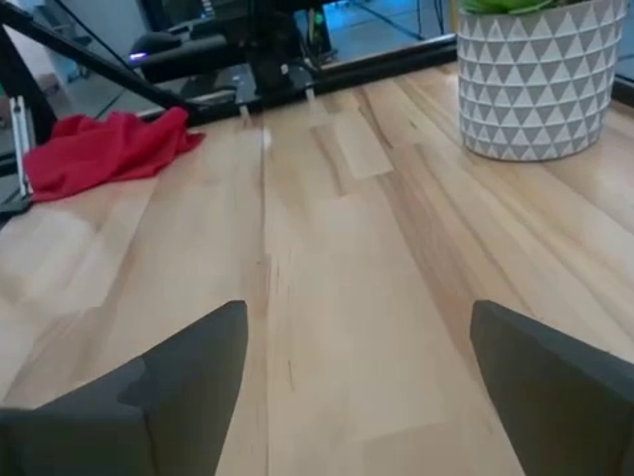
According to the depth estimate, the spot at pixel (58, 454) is 42 mm from the camera.
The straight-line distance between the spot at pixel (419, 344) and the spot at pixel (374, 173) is 221 mm.
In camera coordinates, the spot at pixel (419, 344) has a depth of 249 mm.
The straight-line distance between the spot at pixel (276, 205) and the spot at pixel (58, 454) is 383 mm.
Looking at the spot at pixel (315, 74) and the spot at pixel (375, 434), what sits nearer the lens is the spot at pixel (375, 434).
